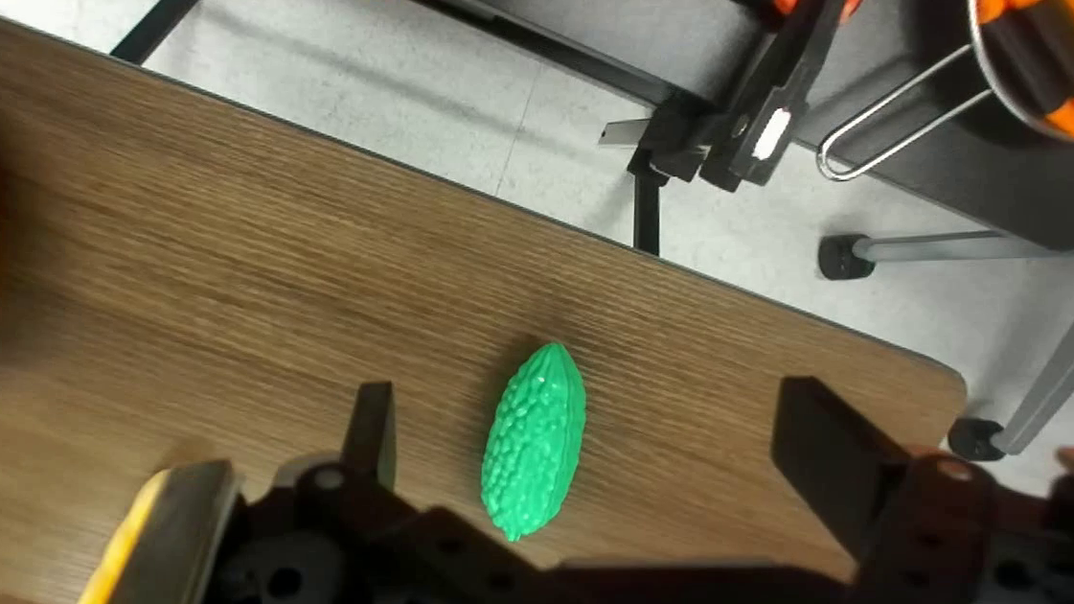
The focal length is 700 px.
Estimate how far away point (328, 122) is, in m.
1.002
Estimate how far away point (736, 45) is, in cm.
31.3
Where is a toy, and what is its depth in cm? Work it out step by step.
Location: (535, 443)
Endpoints: (488, 430), (579, 453)
Apparent size = √((579 − 488)² + (453 − 430)²) = 94 px
Physical size ≈ 4.4 cm
Distance from the camera = focal length × physical size ÷ apparent size = 700 × 4.4 ÷ 94 = 32.8 cm
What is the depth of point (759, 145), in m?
0.284
